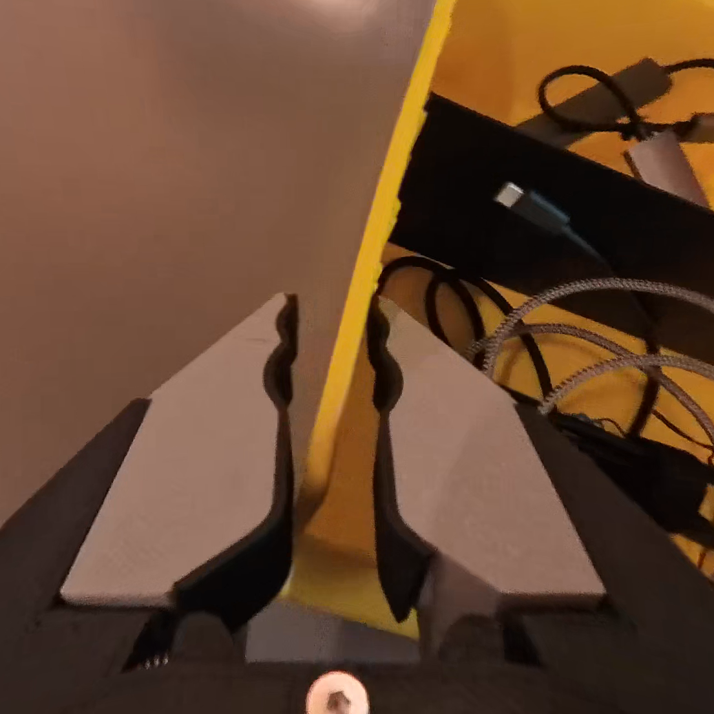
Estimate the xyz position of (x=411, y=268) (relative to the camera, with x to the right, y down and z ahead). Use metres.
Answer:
(0.024, -0.040, 0.235)

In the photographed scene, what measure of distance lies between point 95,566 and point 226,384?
40mm

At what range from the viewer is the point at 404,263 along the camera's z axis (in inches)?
9.12

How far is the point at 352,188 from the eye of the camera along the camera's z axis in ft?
0.81

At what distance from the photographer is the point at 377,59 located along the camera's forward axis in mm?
289

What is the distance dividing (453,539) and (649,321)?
0.20 m

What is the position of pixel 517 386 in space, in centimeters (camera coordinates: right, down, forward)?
(6.8, 1.2, 22.4)

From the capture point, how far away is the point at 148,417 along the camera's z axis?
0.09 m

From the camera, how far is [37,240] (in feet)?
0.65

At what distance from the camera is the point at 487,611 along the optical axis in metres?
0.07

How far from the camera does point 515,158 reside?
0.18m

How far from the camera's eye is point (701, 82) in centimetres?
26.3

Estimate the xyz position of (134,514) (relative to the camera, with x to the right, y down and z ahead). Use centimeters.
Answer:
(-3.1, 2.2, 7.2)

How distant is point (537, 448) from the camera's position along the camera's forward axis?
86mm
